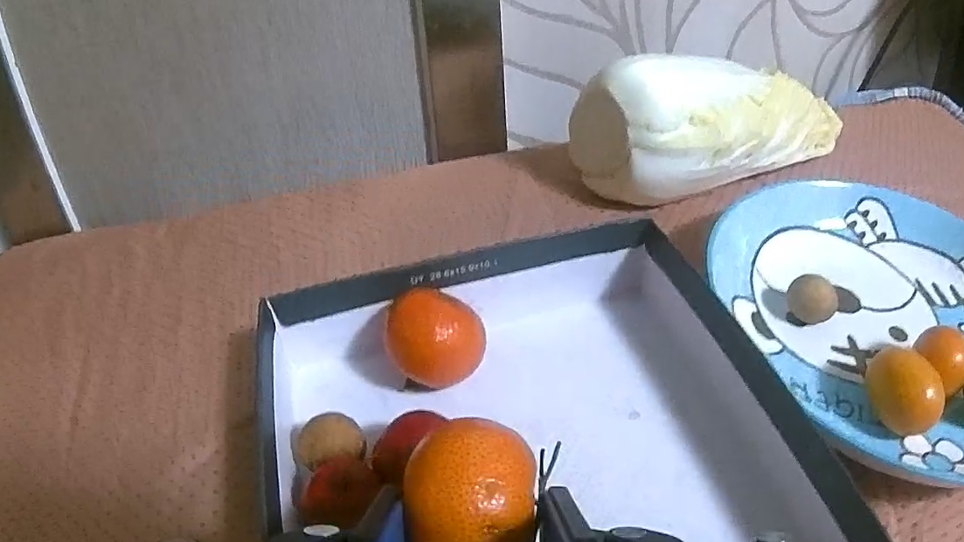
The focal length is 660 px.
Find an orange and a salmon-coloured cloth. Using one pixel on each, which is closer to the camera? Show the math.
Orange: at (469, 478), depth ≈ 13.9 cm
Salmon-coloured cloth: at (76, 414), depth ≈ 27.3 cm
Comparison: 13.9 < 27.3
Answer: orange
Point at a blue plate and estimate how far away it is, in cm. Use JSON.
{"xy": [906, 265], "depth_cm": 30.8}
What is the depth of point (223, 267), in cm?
34.8
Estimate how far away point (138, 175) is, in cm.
41.8
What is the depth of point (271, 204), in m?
0.395
